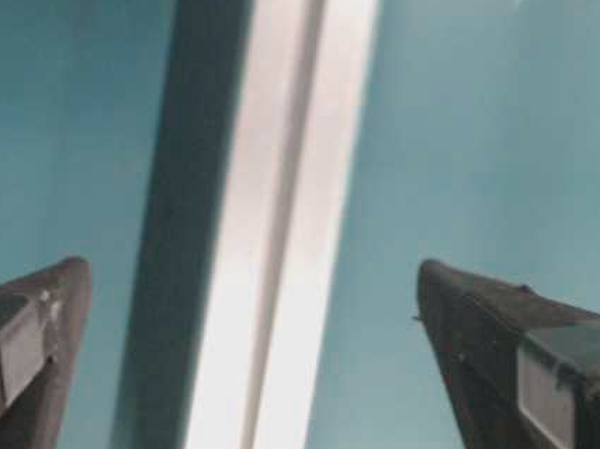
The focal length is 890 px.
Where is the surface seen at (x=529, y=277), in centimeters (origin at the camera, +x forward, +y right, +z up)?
(31.4, 8.0, -1.8)

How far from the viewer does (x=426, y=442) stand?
30.8cm

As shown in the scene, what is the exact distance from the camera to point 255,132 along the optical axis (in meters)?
0.296

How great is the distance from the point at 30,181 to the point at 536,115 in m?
0.175

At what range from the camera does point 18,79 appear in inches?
11.45

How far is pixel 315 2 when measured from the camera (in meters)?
0.298

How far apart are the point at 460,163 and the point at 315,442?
10.8 centimetres

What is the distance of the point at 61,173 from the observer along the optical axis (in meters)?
0.288

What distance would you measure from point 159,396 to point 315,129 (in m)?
0.103

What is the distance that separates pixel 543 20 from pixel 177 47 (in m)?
0.130

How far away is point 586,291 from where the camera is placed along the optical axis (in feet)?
1.038

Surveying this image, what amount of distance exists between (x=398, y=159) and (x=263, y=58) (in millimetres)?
58

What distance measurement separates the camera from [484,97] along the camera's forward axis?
1.031ft

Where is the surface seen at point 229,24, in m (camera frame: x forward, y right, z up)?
(0.296, -0.023, 0.066)

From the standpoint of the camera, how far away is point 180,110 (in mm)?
287

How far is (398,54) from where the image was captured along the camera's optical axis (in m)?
0.312

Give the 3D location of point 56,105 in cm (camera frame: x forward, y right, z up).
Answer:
(29.0, -7.9, 3.9)

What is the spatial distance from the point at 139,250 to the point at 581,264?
15.3 cm
